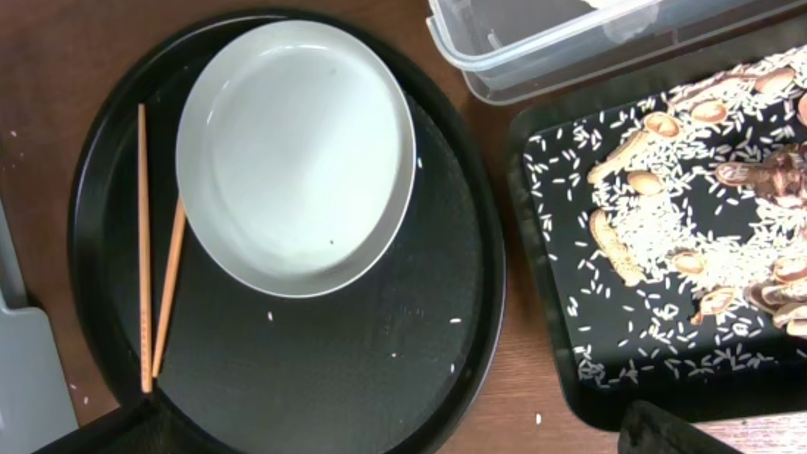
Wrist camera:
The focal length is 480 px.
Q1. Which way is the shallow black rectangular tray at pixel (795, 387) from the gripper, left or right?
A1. right

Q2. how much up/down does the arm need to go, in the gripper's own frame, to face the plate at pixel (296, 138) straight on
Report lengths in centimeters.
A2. up by 0.1 centimeters

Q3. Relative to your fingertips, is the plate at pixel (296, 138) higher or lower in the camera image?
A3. higher

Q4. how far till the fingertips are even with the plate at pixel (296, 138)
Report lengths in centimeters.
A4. 27.4 centimeters

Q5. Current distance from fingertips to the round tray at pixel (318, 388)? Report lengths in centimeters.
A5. 28.0 centimeters

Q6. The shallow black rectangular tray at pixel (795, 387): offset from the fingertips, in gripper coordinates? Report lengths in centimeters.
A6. right by 21.5 centimeters / down by 10.0 centimeters / forward by 12.9 centimeters

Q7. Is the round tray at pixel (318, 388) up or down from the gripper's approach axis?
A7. down

